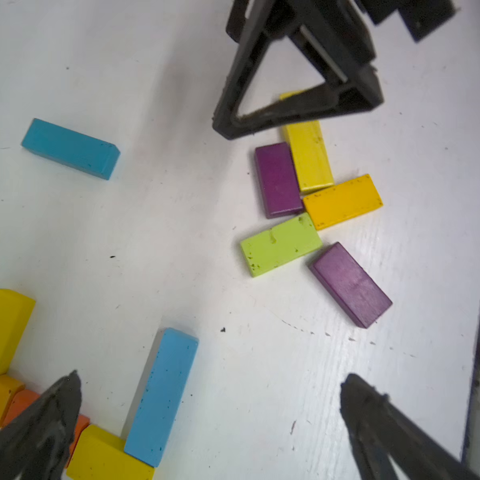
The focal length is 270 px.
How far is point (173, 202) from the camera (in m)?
0.248
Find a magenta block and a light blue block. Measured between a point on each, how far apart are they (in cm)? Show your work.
Magenta block: at (338, 271), depth ≈ 21.4 cm
Light blue block: at (63, 145), depth ≈ 25.2 cm
Offset across the image ≈ 26.1 cm
Depth offset = 25.2 - 21.4 = 3.8 cm
Straight-line distance = sqrt(offset across the image^2 + depth offset^2) = sqrt(26.1^2 + 3.8^2) = 26.4 cm
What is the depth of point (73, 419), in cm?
9.3
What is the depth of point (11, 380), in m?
0.221
